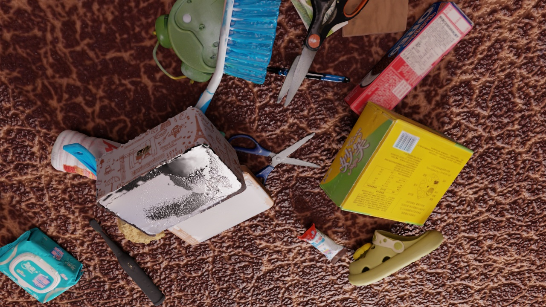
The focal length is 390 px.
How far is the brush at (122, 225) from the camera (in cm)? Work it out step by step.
Edges: (63, 146), (151, 241)
Real span across the view ≈ 20.8 cm
Span in the image = √((151 − 63)² + (241 − 146)²) = 129 px
Depth = focal length × real span ÷ span in the image = 390 × 20.8 ÷ 129 = 62.9 cm
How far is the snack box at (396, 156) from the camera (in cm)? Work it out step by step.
Edges: (343, 143), (440, 199)
Real span across the view ≈ 18.0 cm
Span in the image = √((440 − 343)² + (199 − 143)²) = 112 px
Depth = focal length × real span ÷ span in the image = 390 × 18.0 ÷ 112 = 62.7 cm
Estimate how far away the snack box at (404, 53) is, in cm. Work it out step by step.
Edges: (459, 9), (356, 114)
Real span across the view ≈ 22.9 cm
Span in the image = √((459 − 356)² + (114 − 9)²) = 147 px
Depth = focal length × real span ÷ span in the image = 390 × 22.9 ÷ 147 = 60.8 cm
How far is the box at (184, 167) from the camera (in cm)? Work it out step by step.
Edges: (102, 206), (225, 138)
Real span across the view ≈ 22.0 cm
Span in the image = √((225 − 102)² + (206 − 138)²) = 141 px
Depth = focal length × real span ÷ span in the image = 390 × 22.0 ÷ 141 = 60.9 cm
